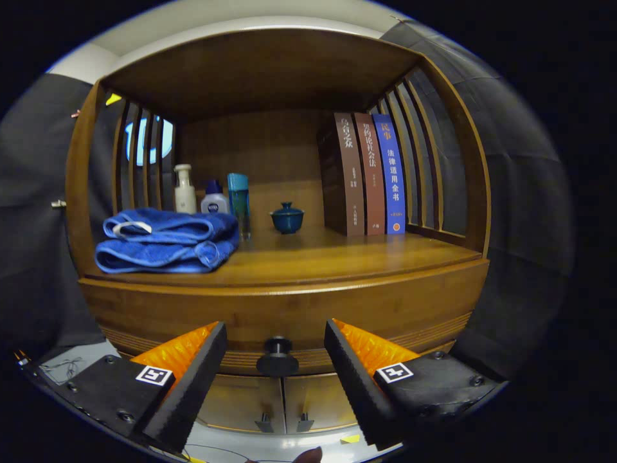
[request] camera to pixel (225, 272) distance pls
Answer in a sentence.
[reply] Pixel (225, 272) is at a depth of 20.3 cm.
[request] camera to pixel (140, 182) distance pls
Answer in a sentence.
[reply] Pixel (140, 182) is at a depth of 31.5 cm.
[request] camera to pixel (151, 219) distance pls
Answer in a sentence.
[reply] Pixel (151, 219) is at a depth of 24.4 cm.
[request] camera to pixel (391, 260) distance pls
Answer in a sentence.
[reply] Pixel (391, 260) is at a depth of 22.6 cm.
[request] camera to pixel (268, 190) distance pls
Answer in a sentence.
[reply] Pixel (268, 190) is at a depth of 50.8 cm.
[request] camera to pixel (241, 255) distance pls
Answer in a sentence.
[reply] Pixel (241, 255) is at a depth of 27.0 cm.
